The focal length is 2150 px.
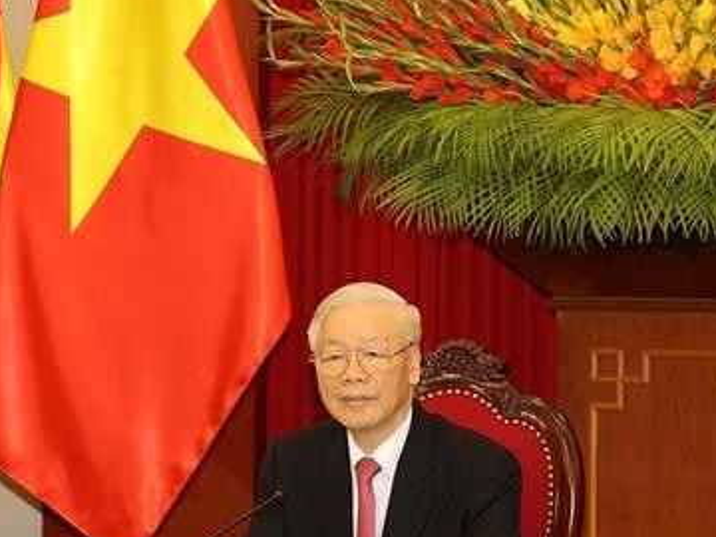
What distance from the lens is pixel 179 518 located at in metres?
5.84

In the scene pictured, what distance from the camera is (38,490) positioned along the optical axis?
4887 millimetres

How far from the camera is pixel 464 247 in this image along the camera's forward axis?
5952 millimetres

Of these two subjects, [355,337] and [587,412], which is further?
[587,412]

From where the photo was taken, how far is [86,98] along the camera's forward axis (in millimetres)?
4942

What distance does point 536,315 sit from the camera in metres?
5.95

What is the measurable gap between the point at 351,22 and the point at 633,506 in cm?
116

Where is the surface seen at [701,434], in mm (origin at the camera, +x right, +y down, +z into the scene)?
(645, 312, 4043)

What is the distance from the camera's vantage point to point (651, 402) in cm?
409

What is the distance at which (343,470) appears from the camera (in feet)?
11.7

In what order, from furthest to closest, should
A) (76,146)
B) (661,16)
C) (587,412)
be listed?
1. (76,146)
2. (587,412)
3. (661,16)

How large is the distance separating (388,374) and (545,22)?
631 mm

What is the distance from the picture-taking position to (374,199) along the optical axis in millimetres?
4123

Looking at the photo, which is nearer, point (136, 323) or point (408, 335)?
point (408, 335)

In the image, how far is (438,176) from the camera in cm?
350

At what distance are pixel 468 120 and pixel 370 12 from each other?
0.30 meters

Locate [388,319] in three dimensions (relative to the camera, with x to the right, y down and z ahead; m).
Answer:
(0.05, 0.08, 3.46)

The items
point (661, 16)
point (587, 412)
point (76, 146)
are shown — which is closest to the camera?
point (661, 16)

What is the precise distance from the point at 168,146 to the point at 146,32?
0.28 m

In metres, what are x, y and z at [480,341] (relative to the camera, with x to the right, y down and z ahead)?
(0.34, 0.20, 5.96)

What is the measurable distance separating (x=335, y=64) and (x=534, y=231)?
1.54ft

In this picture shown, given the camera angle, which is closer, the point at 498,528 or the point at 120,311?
the point at 498,528

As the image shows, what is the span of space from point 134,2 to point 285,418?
4.89 feet
